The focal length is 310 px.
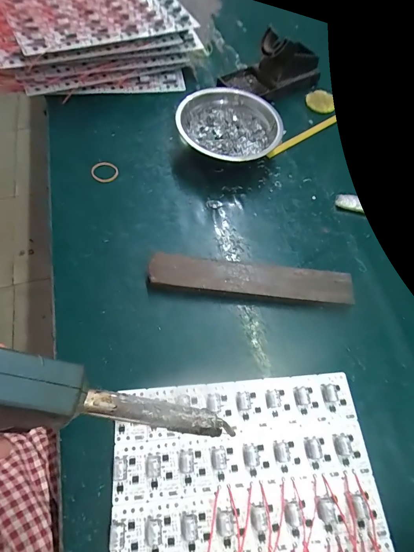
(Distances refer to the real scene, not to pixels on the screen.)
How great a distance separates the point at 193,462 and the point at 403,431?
182 millimetres

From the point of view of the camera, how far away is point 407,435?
0.268 m

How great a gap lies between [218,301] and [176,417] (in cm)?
13.5

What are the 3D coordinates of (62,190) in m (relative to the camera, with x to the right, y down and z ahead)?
(-0.164, -0.097, 0.355)

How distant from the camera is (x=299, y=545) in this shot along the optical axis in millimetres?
227

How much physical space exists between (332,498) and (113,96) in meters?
0.514

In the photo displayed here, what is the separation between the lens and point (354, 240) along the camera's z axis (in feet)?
1.163

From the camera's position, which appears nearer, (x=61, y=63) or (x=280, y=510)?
(x=280, y=510)

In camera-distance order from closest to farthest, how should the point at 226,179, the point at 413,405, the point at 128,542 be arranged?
the point at 128,542
the point at 413,405
the point at 226,179

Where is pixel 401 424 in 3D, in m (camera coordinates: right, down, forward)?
(0.169, 0.129, 0.272)

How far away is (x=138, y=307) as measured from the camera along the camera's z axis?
0.986 ft

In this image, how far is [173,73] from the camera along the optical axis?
1.464ft

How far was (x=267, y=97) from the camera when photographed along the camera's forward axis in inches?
17.67

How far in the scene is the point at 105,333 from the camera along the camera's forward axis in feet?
0.950

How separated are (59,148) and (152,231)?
0.541 ft

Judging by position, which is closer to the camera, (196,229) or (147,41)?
(196,229)

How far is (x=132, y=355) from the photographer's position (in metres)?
0.284

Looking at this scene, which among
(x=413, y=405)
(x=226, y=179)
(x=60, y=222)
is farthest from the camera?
(x=226, y=179)

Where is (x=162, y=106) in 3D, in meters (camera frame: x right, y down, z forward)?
(-0.062, -0.233, 0.432)

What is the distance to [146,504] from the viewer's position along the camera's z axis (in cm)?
23.1

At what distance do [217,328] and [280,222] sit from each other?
0.481 ft

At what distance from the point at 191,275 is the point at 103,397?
15.5 cm

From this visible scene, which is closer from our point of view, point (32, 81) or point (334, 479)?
point (334, 479)
